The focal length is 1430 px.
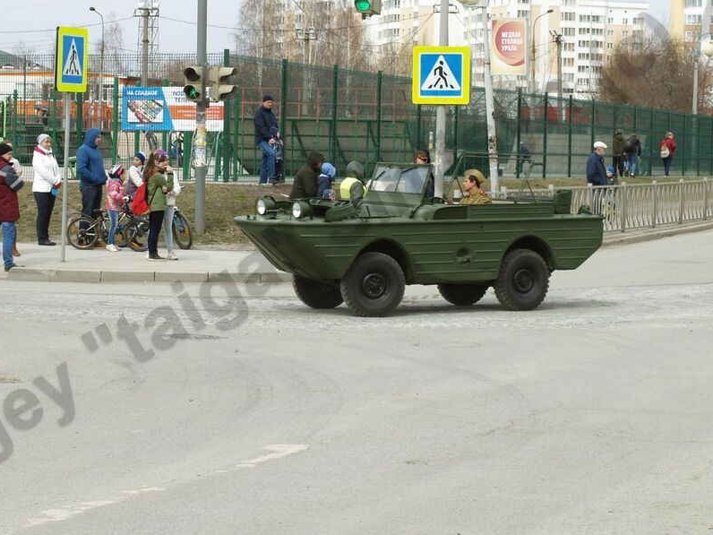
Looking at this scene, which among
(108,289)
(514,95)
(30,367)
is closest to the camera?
(30,367)

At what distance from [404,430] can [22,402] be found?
2.78 m

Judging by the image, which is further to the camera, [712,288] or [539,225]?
[712,288]

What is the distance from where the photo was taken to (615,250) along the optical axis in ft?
91.1

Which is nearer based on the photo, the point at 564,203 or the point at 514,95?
the point at 564,203

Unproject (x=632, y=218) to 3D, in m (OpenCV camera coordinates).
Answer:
(5.81, -1.04, 30.17)

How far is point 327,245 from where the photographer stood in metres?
15.6

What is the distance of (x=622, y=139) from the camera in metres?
47.1

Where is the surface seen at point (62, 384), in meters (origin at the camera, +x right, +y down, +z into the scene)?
(-2.25, 0.90, 11.01)

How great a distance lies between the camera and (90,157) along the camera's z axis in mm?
23705

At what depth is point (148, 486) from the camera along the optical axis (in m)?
7.47

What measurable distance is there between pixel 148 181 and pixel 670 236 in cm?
1381

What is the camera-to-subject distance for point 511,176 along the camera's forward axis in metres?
20.7

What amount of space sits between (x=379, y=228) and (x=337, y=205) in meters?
0.55

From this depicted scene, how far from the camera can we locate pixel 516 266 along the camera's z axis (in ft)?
55.4

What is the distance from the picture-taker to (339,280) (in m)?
16.0

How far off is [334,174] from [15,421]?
68.2 ft

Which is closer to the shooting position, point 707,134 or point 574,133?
point 574,133

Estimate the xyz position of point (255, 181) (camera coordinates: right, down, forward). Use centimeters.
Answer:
(-228, -194, 3238)

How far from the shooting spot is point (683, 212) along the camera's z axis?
33.0 metres

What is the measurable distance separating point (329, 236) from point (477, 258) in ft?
6.40

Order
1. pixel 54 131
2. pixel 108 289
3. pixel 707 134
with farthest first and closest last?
pixel 707 134, pixel 54 131, pixel 108 289

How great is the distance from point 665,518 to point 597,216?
36.6 ft
